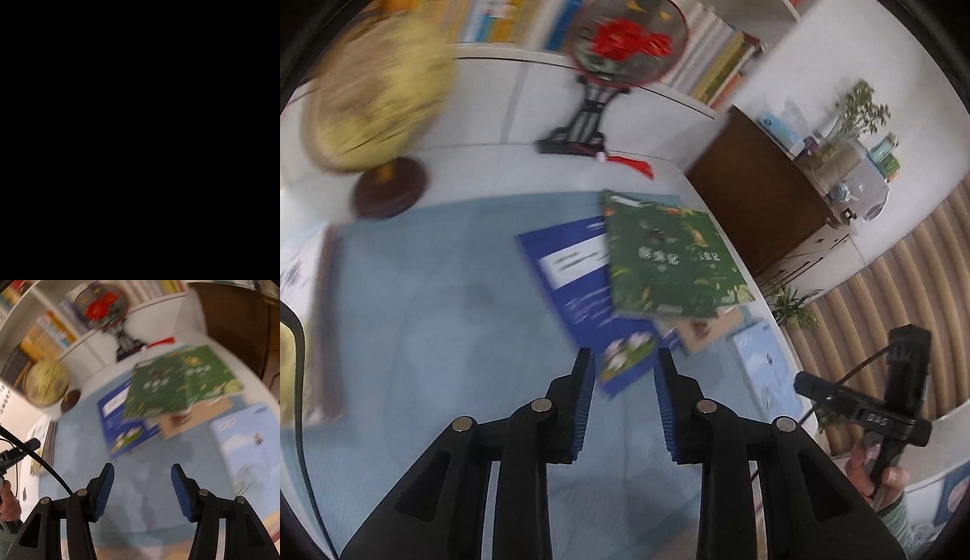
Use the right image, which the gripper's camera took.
**Range to the dark-blue paperback at (574, 276)?**
Close to 324 mm.

**If I'm looking through this camera, how far away is the white wall shelves at (692, 99)?**
Roughly 488 mm.

**How far back from the lens is the glossy green picture book at (668, 258)?**
It's roughly 406 mm from the lens.

**Do you think the light-blue textured mat at (453, 302) or the spot at pixel (487, 171) is closer to the camera?**
The light-blue textured mat at (453, 302), I think.

**What depth would a depth sensor at the camera report for the spot at pixel (430, 362)?**
Roughly 204 mm.

